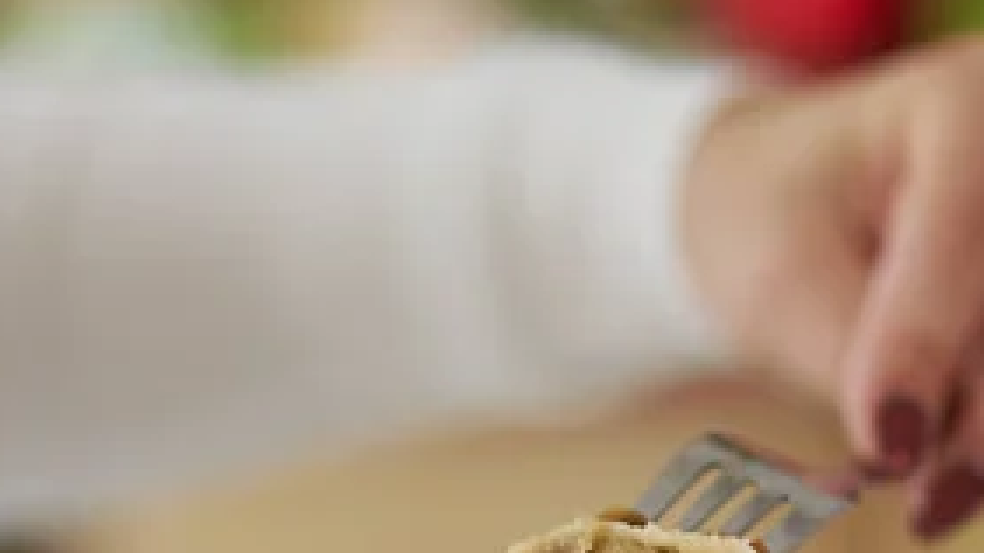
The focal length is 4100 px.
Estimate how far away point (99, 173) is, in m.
1.018
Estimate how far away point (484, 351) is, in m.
1.029
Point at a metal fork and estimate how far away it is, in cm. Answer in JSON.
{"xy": [747, 495], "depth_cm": 69.9}
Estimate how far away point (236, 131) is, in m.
1.017
